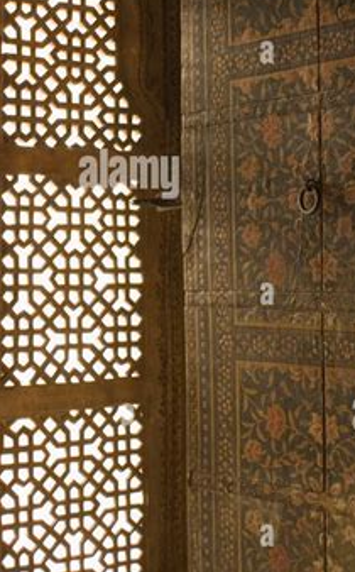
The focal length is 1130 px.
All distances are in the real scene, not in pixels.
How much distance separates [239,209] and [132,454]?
118cm

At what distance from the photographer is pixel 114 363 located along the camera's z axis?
4.78 metres

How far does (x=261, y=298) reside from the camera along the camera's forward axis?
4349 mm

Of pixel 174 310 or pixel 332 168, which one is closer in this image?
pixel 332 168

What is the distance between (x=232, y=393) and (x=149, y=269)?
0.72 m

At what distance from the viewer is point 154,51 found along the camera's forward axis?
16.0 feet

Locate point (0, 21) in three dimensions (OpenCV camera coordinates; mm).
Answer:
(-702, -1052, 4406)

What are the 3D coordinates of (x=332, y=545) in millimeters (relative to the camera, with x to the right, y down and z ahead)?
(550, 922, 4111)

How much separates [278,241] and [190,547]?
134cm

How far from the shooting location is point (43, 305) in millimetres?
4541

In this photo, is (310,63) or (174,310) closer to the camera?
(310,63)

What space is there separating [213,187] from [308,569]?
1.51 meters

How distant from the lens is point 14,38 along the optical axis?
4.48 meters

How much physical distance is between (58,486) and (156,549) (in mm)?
589

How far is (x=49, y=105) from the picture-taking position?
15.0ft

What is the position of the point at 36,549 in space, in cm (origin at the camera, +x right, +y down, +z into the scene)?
(-56, 104, 452)

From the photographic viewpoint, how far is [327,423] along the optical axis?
4128 millimetres

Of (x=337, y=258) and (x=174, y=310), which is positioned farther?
(x=174, y=310)

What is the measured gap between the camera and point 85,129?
4.69 m

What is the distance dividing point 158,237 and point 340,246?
1.09 meters

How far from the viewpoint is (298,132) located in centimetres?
420
